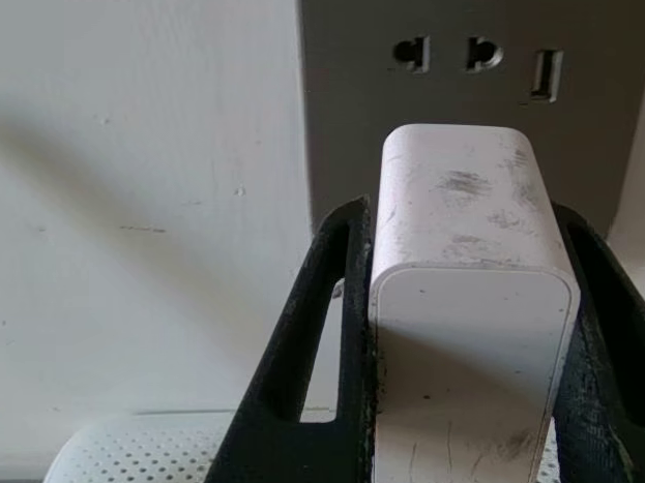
how much deeper in the frame is the spot at column 202, row 148 than the spot at column 437, row 8
(in mm)
=> 31
I want to know how far the spot at column 202, row 148 is from the spot at column 298, row 349. (in mm)
=> 111
Estimate, in the real 3D scene, the distance from the spot at column 414, row 308 to the spot at column 437, row 8. (in mm)
=> 94
